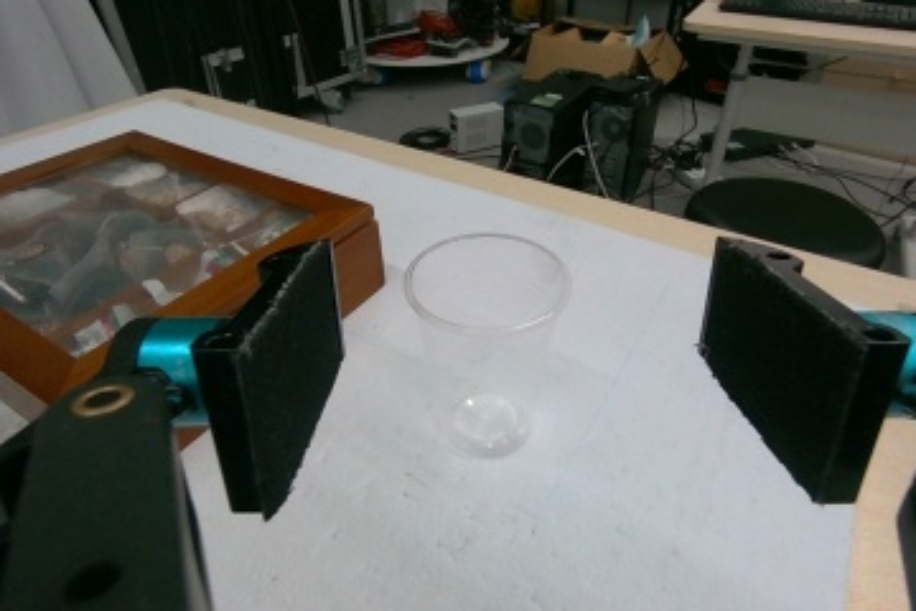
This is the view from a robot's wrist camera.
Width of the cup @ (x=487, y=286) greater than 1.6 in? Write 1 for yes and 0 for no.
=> 1
